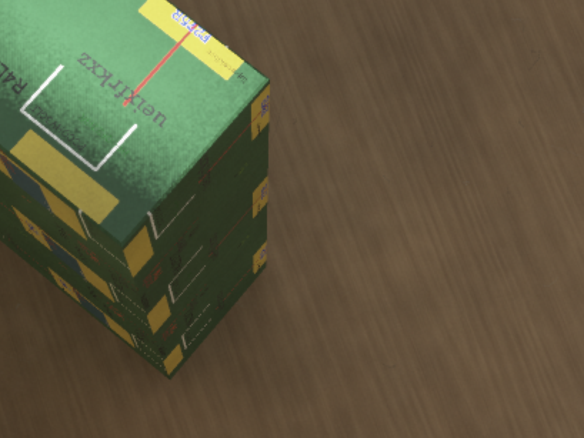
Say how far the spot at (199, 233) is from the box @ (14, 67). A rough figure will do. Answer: Approximately 9 cm.
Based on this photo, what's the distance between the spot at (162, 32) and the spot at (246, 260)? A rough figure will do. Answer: Approximately 17 cm.
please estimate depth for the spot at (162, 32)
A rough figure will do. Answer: Approximately 40 cm.
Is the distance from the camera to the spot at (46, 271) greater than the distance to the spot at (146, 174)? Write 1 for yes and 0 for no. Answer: 1
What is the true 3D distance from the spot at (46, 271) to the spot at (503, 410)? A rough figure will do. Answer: Approximately 19 cm.
